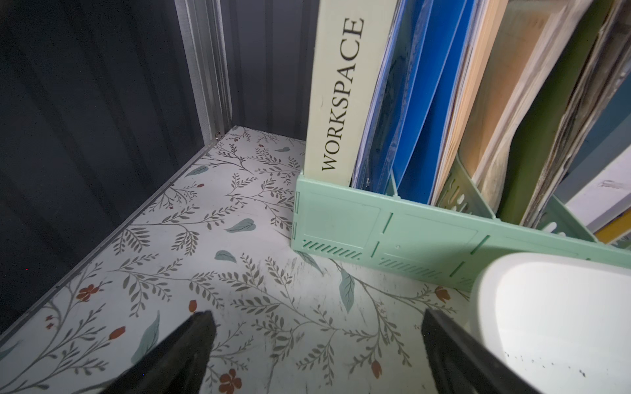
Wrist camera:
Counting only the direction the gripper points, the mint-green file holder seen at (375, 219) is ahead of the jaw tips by 10.0 centimeters.
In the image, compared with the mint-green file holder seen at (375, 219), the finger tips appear lower.
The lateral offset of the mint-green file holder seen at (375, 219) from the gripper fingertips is 5.2 centimeters right.
